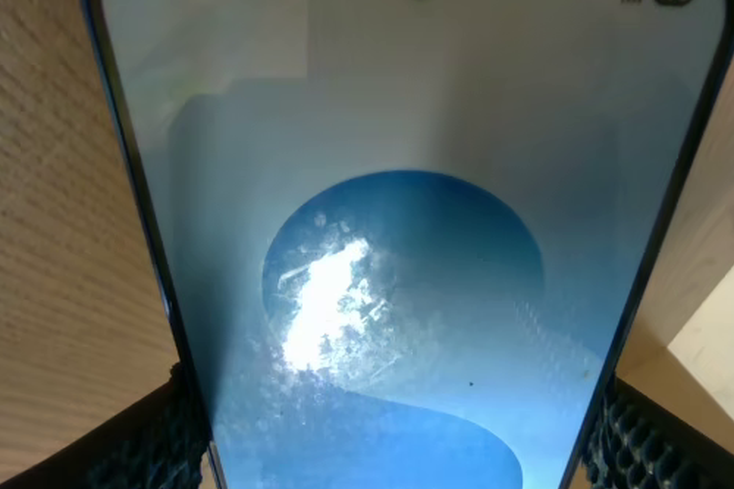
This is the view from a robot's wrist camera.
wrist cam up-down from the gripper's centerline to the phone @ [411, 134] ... up: 5.6 centimetres
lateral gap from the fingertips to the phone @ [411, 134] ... right: 0.3 centimetres
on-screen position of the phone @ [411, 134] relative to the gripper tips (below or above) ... above
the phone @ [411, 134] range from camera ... 6.6 centimetres
